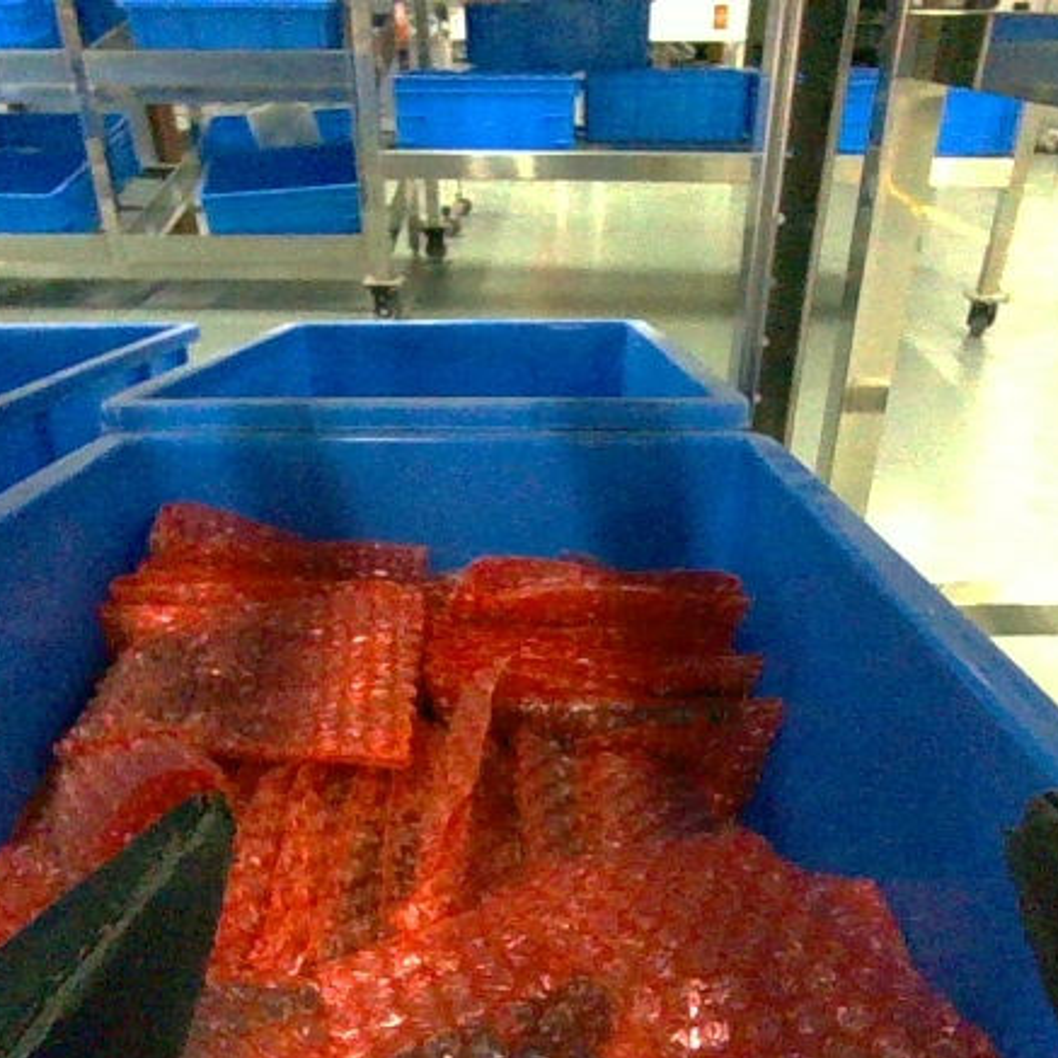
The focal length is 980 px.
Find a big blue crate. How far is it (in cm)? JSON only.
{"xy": [313, 376], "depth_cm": 93.5}
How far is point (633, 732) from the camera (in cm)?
41.2
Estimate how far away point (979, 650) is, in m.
0.27
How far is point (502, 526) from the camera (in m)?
0.52
